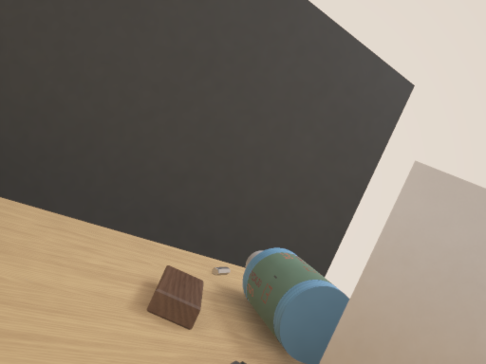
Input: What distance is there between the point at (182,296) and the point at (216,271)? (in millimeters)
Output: 196 millimeters.
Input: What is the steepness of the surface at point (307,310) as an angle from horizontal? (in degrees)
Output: 90°.
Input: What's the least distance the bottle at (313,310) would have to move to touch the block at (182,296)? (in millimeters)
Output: 46 millimeters.
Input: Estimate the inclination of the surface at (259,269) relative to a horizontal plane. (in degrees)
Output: 73°.
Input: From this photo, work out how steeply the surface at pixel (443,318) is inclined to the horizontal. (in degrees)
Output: 90°.
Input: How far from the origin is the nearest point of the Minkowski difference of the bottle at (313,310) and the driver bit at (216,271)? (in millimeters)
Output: 32 millimeters.
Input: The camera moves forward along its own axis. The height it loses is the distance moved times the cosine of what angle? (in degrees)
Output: 88°.
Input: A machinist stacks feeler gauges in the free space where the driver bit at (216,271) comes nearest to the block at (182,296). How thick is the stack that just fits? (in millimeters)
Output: 121 millimeters.
